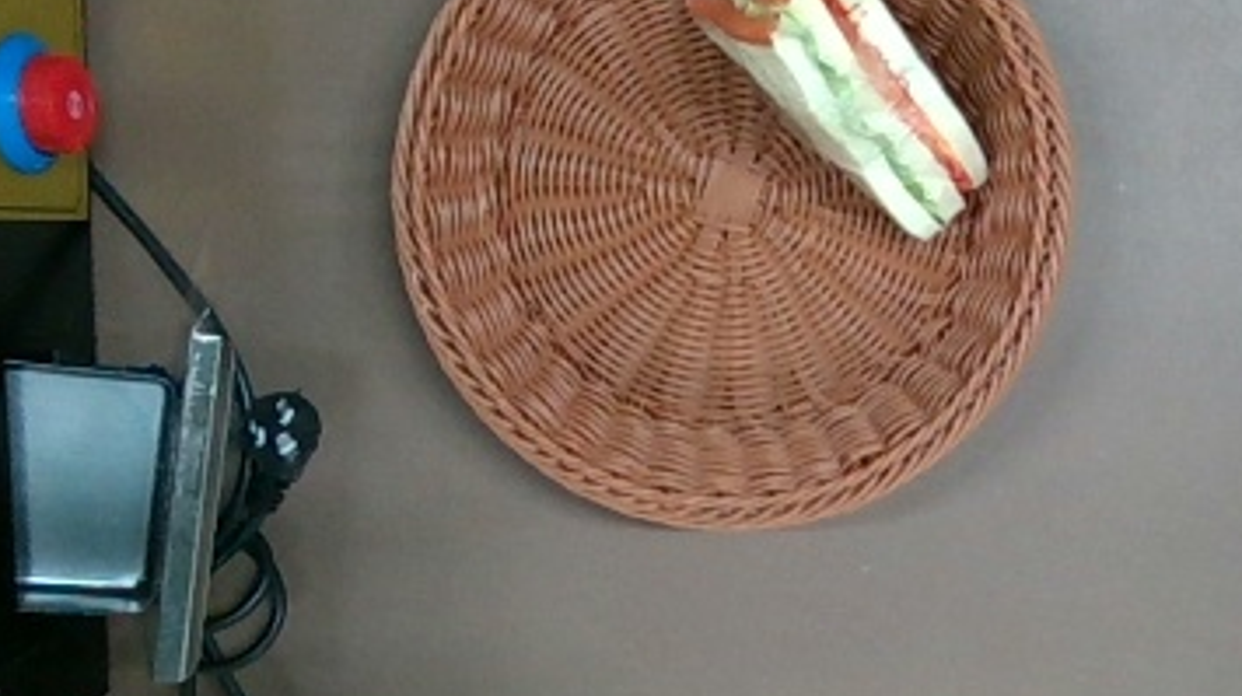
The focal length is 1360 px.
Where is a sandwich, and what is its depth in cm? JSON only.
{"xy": [788, 8], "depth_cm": 49.9}
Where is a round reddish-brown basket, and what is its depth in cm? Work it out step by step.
Location: (666, 299)
Opposite edges: (393, 185), (1068, 185)
Size in the image = 1068 - 393 = 675 px
Physical size ≈ 29.2 cm
Depth = focal length · physical size / size in the image = 1360 · 29.2 / 675 = 58.8 cm
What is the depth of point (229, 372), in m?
0.574
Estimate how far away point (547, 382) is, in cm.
61.6
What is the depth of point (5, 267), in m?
0.559
